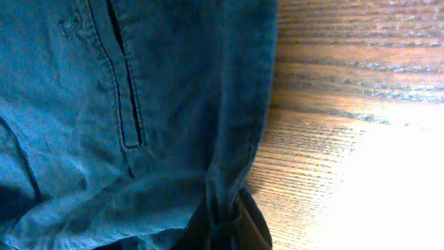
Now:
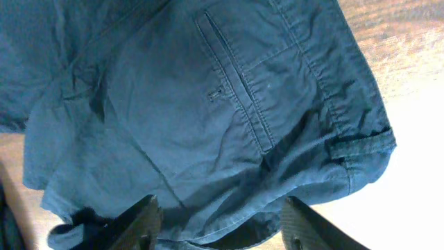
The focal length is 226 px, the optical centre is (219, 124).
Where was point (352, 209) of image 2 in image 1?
out of view
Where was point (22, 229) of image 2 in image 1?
out of view
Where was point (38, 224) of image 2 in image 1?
out of view
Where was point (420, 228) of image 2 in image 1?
out of view
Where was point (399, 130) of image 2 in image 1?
out of view
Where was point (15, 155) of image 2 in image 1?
out of view
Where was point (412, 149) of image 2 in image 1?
out of view
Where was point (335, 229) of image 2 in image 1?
on the gripper
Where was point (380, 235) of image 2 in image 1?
out of view
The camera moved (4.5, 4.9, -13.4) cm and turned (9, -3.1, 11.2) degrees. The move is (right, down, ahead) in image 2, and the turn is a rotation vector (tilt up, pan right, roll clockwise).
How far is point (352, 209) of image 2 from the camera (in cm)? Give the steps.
Match in image 1: out of view, so can't triangulate
Estimated depth ≈ 20.4 cm
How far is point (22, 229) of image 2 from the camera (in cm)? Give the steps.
Match in image 1: out of view, so can't triangulate
Estimated depth ≈ 48.0 cm
